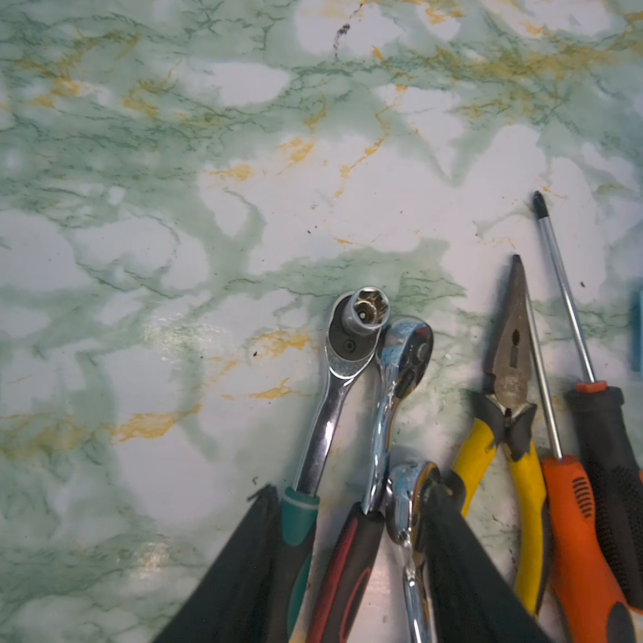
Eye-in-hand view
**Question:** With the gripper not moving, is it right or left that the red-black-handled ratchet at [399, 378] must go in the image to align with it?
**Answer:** Left

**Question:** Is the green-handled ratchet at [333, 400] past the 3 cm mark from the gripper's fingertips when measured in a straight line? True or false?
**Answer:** True

